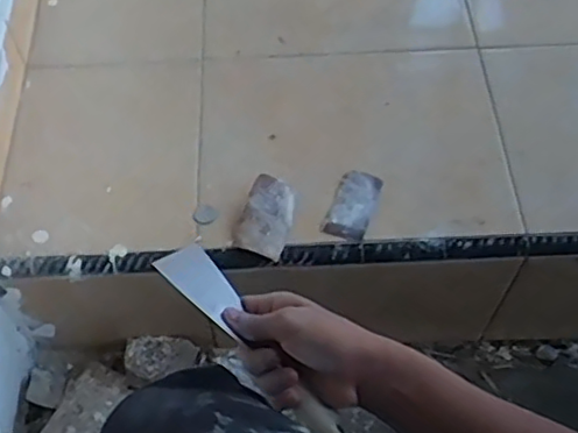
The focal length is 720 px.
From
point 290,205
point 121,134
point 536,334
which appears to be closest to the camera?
point 290,205

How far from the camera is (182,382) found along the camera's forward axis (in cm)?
82.8

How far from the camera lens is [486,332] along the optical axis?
1.062 m

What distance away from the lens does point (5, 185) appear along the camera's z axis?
0.909 metres

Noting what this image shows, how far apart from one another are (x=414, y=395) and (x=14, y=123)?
673mm

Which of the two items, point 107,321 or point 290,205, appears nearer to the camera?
point 290,205

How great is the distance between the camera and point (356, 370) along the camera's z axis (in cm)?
53.3

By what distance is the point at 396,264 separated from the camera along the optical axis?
2.831ft

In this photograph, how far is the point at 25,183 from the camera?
0.910 meters

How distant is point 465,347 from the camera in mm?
1065

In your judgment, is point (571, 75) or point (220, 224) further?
point (571, 75)

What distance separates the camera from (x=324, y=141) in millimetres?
928

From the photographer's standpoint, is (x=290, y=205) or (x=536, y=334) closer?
(x=290, y=205)

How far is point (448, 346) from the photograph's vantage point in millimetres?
1069

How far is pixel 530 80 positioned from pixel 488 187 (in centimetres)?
16.5

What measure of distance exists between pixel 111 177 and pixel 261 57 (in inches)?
11.23

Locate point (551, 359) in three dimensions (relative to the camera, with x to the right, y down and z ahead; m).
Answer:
(0.384, 0.209, 1.062)

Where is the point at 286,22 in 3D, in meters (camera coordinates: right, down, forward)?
(-0.004, -0.282, 1.041)

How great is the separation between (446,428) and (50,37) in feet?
2.715

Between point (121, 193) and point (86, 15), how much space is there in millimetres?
350

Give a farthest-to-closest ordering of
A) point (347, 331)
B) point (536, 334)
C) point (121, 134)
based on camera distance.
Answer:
point (536, 334)
point (121, 134)
point (347, 331)

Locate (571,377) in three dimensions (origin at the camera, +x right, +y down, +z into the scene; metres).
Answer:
(0.409, 0.234, 1.051)

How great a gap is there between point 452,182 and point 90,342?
1.818 feet
